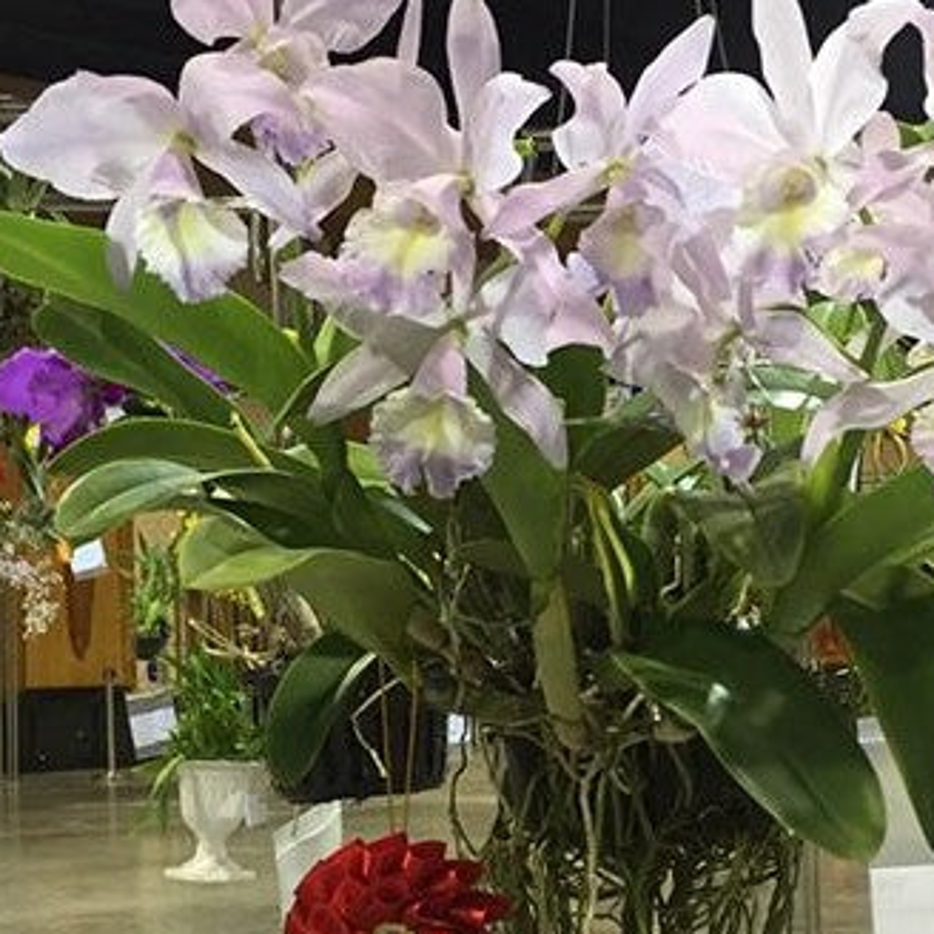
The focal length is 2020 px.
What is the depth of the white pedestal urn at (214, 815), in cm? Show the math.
Endpoints: (214, 760), (214, 885)
True size ~ 35.4 cm
Size in the image = 885 - 760 = 125 px
Depth = focal length * true size / size in the image = 2020 * 35.4 / 125 = 572.1 cm
